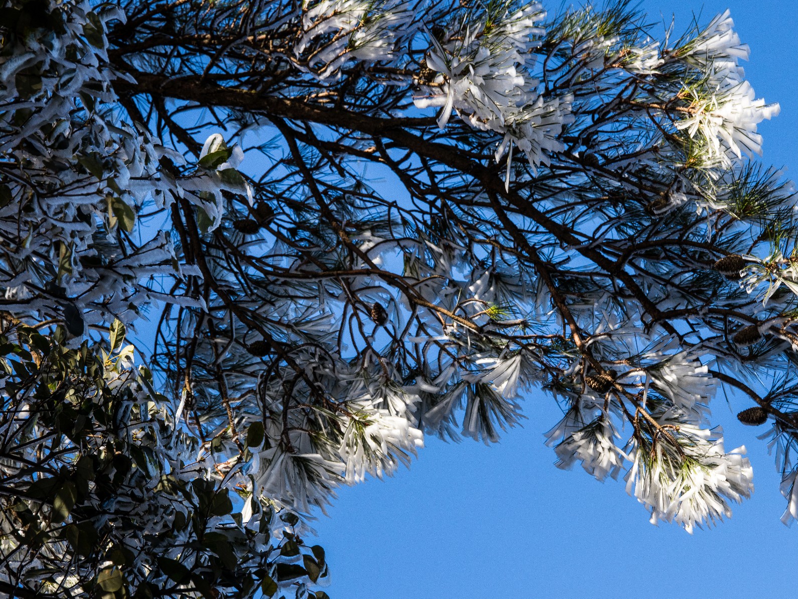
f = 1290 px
**I'm curious how wide the white frost cluster seen at (499, 86) is.**
0.6 ft

**Check whether the width of the white ice crystal seen at (690, 479) is under 0.3 ft. True or false?**
false

**How far away does the white ice crystal seen at (690, 479) sit from the point where this was shot?**
5.8 ft

